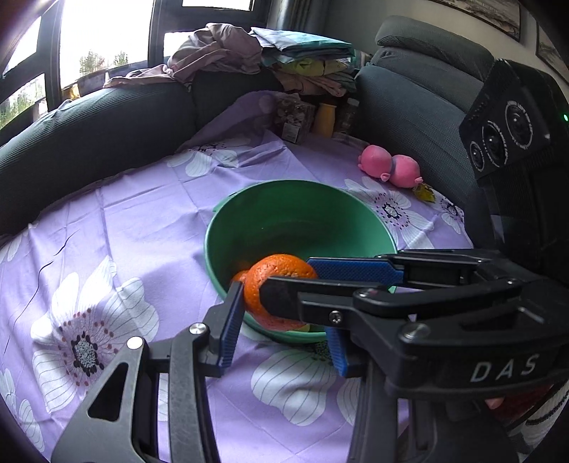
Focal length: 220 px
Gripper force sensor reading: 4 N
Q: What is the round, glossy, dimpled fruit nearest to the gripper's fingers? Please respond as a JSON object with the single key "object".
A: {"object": "orange"}
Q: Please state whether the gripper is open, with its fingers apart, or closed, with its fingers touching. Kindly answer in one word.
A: Open
Q: Camera-to-purple flowered cloth at (x=125, y=249) range?
A: Around 0.247 m.
Q: Which is farther away in this picture, the orange at (x=275, y=267) or the spot at (x=324, y=119)?
A: The spot at (x=324, y=119).
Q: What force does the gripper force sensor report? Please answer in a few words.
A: 4 N
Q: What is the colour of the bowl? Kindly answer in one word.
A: Green
